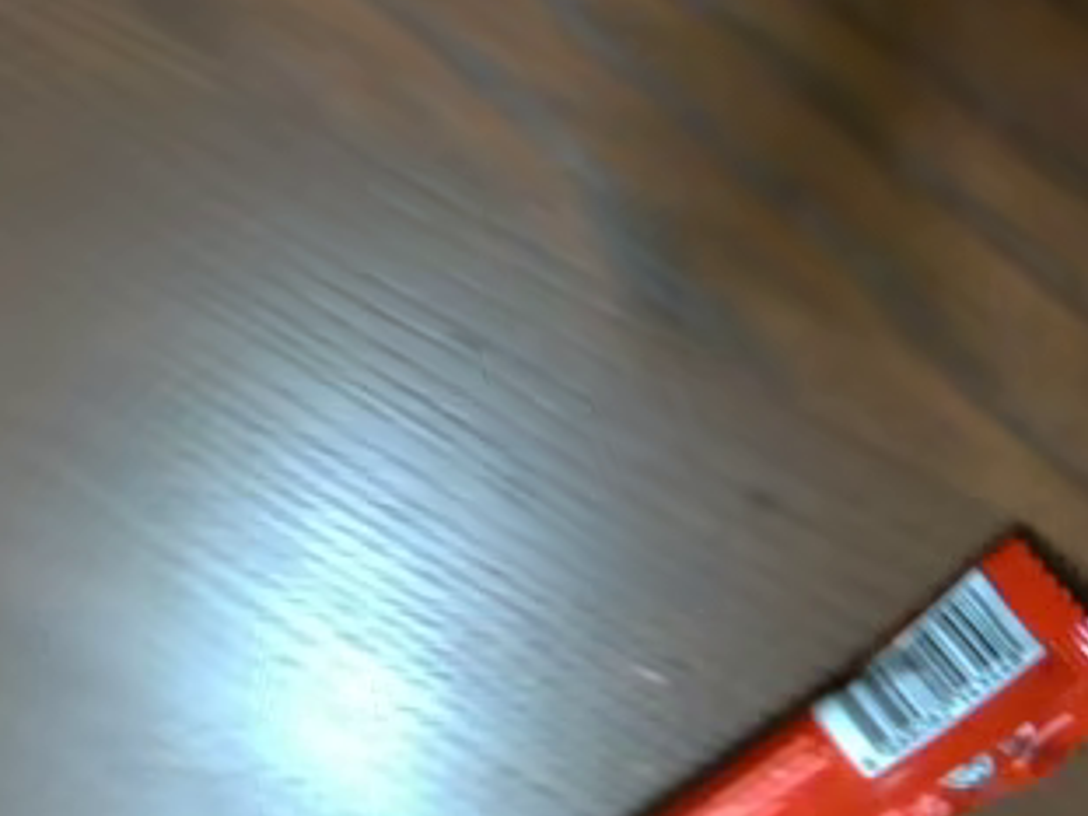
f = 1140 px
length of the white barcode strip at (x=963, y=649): 34mm
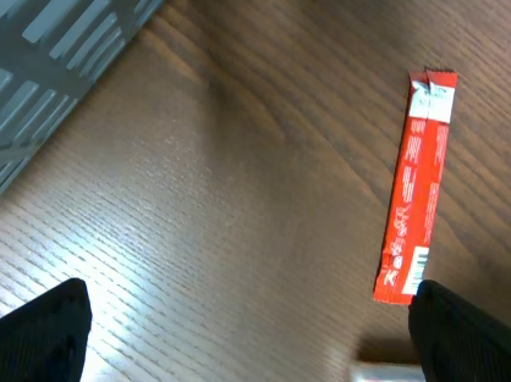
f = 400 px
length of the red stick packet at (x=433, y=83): 157mm
